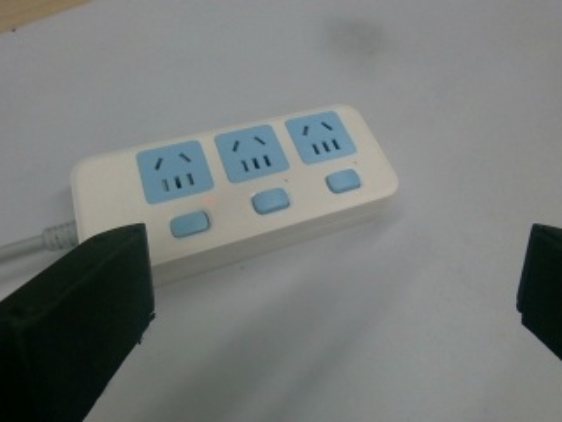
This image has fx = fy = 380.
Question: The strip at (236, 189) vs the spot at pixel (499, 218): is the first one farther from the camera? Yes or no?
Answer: No

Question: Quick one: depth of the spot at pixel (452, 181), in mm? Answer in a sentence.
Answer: The z-distance from the camera to the spot at pixel (452, 181) is 253 millimeters.

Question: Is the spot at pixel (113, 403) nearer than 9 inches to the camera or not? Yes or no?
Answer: Yes

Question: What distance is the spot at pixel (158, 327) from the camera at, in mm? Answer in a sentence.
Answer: Measured from the camera, the spot at pixel (158, 327) is 194 millimeters away.

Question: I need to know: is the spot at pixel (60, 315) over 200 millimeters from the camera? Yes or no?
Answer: No

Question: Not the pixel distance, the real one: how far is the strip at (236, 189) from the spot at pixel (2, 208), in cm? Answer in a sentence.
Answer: The actual distance between the strip at (236, 189) and the spot at pixel (2, 208) is close to 13.3 centimeters.

